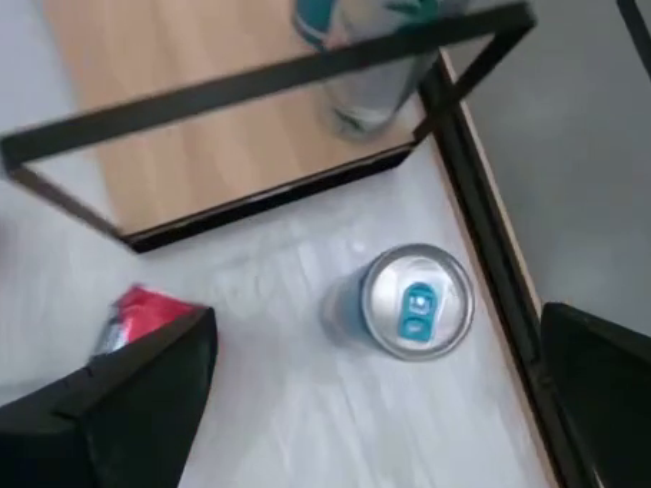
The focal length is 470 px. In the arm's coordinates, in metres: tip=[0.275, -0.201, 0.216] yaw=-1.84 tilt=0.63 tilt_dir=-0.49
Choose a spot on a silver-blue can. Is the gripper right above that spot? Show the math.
Silver-blue can: pixel (417, 304)
Spot straight below the gripper: (296, 361)
Error right in the image ≈ 0.040 m
Error up in the image ≈ 0.021 m
Image right, in the arm's axes = (cos(yaw), sin(yaw)) = (cos(-1.84), sin(-1.84)) = (-0.266, -0.964)
Image up, in the arm's axes = (-sin(yaw), cos(yaw)) = (0.964, -0.266)
Move = error right × image right + error up × image up = 0.040 × (-0.266, -0.964) + 0.021 × (0.964, -0.266) = (0.010, -0.044) m
Goal = tip + move = (0.275, -0.201) + (0.010, -0.044) = (0.285, -0.245) m
Length of the move = √(0.010² + (-0.044)²) = 0.045 m
Lined up (within 0.02 m)? 0.045 ≥ 0.02, so no
